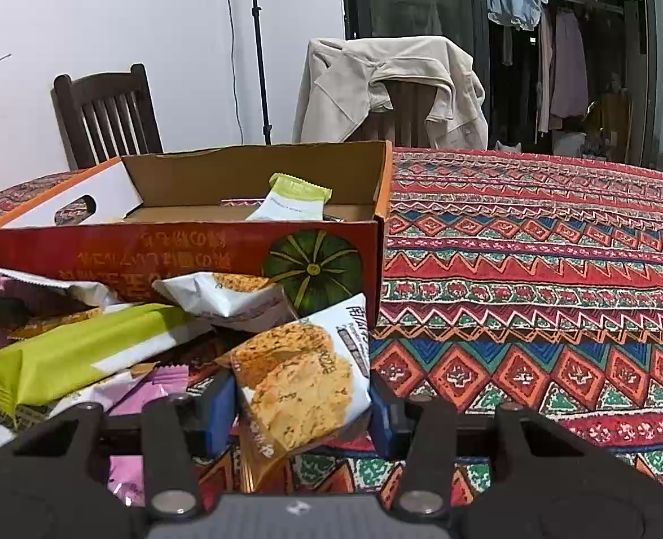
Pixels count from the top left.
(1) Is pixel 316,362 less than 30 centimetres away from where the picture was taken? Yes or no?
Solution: yes
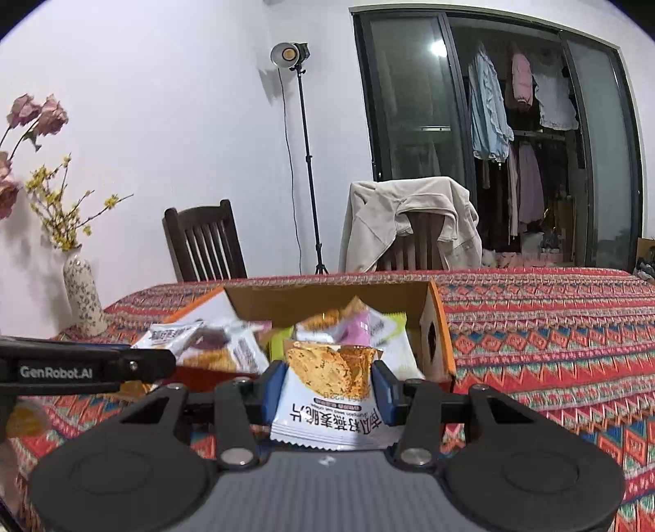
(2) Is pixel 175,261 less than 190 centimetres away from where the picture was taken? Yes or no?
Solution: yes
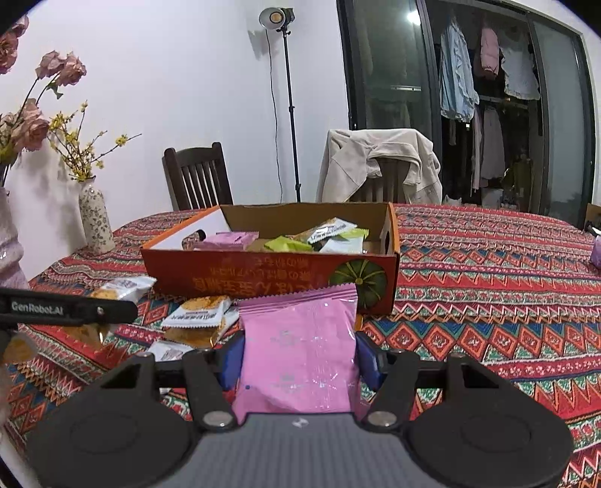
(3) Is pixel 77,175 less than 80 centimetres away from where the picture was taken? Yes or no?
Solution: yes
